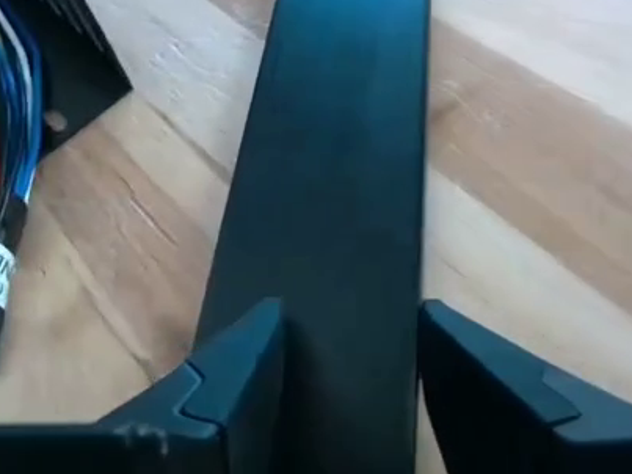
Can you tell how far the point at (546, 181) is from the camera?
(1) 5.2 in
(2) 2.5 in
1

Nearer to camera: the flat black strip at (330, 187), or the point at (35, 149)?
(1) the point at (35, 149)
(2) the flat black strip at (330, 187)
2

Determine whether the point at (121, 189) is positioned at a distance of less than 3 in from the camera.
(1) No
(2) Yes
1

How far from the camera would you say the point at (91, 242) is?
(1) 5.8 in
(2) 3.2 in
1

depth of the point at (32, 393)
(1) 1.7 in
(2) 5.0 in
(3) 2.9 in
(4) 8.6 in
2

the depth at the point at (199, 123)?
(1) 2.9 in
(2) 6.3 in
2

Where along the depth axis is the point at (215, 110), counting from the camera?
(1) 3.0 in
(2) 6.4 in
2

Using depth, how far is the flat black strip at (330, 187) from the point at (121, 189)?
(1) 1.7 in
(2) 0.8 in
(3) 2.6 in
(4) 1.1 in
3

